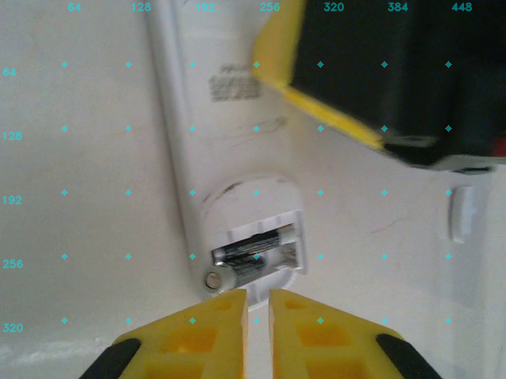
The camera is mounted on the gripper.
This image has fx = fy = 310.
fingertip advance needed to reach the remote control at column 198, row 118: 4.9 cm
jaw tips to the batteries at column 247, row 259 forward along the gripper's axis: 4.1 cm
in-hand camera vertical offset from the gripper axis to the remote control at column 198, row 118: 4.5 cm up
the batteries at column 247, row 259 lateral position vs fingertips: 0.5 cm left
